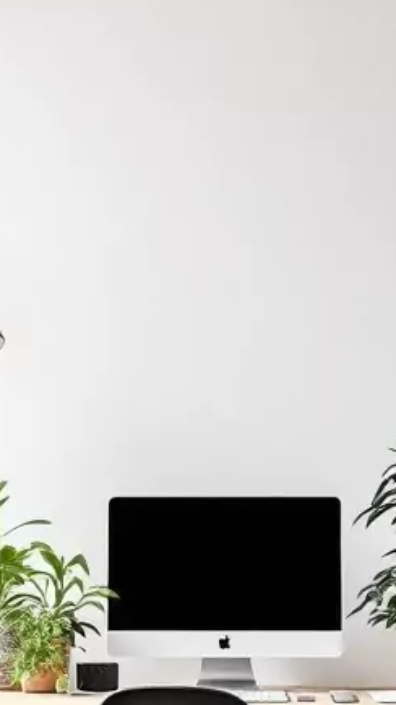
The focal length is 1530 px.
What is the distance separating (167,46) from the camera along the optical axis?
3806mm

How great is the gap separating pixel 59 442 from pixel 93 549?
270 millimetres

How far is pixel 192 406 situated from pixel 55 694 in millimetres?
790

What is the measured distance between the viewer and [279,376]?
12.1 ft

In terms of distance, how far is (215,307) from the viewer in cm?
372

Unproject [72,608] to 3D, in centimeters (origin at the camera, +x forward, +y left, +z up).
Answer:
(337, 28, -57)

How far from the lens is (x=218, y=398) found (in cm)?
369

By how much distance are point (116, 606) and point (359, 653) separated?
0.64m

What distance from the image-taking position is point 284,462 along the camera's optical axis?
144 inches

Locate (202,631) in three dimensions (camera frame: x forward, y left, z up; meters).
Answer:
(3.37, -0.01, -0.62)

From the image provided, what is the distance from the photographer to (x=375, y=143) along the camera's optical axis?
377 cm

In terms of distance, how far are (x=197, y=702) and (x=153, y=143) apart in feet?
5.31

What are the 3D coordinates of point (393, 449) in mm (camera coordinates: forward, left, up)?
(3646, -464, -229)

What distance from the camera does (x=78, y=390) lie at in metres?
3.70

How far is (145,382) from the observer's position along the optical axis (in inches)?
146

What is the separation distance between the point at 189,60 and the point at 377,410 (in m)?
0.96

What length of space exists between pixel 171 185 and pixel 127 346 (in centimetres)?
40

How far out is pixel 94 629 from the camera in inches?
134
